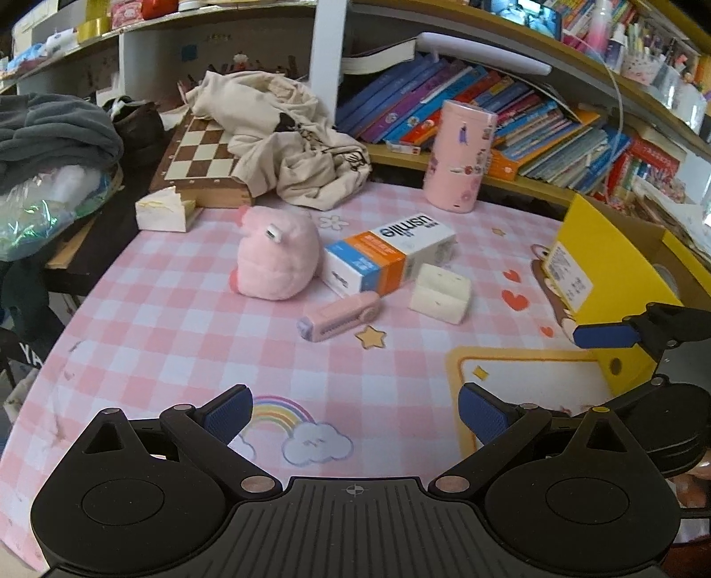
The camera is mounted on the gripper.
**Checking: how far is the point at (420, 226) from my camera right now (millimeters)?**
about 347 millimeters

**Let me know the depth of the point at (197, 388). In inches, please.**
about 8.7 inches

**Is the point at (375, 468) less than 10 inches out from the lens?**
yes

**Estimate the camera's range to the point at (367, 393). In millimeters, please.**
about 239 millimeters

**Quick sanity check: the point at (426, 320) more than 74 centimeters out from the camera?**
no

